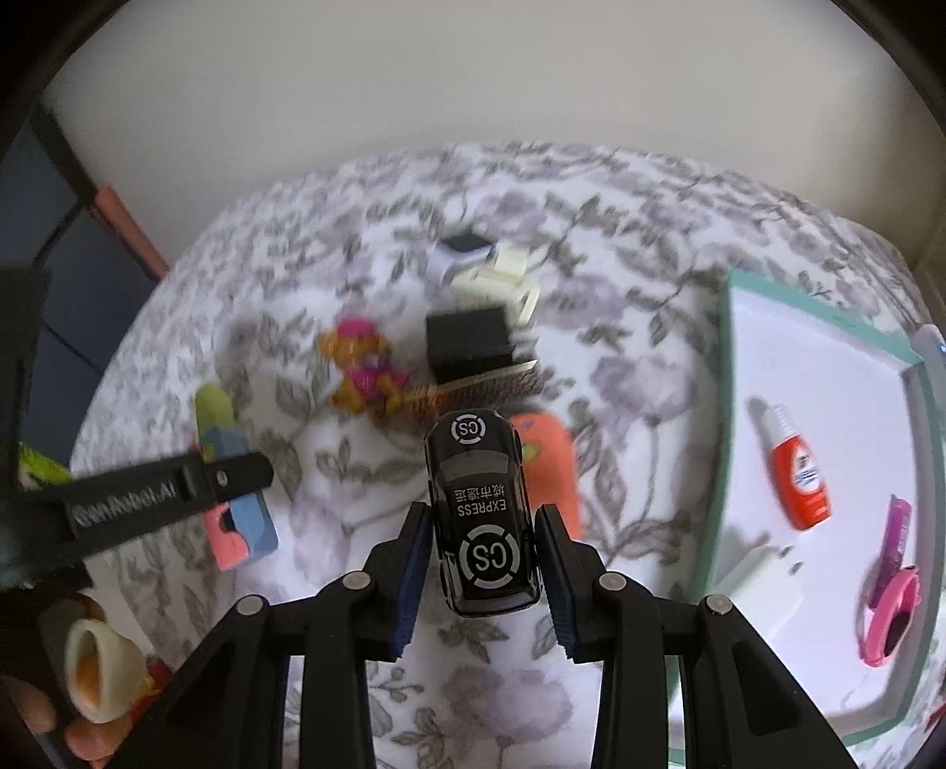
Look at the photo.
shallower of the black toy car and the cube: black toy car
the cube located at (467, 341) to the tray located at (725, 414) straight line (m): 0.15
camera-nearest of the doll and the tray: tray
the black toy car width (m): 0.03
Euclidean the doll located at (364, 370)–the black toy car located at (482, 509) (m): 0.15
